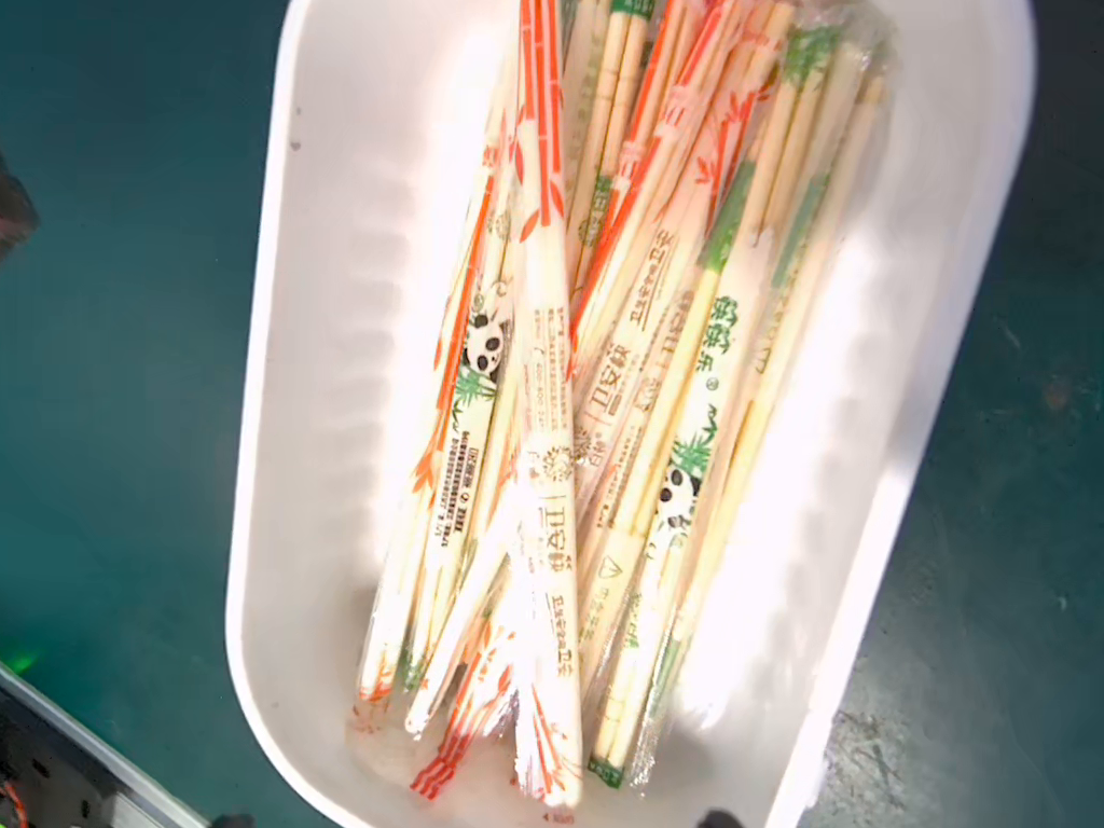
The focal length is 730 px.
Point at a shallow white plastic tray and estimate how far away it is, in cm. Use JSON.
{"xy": [387, 55], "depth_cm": 20.4}
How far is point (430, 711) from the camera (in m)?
0.240
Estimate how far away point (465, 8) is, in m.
0.210
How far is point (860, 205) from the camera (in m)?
0.190
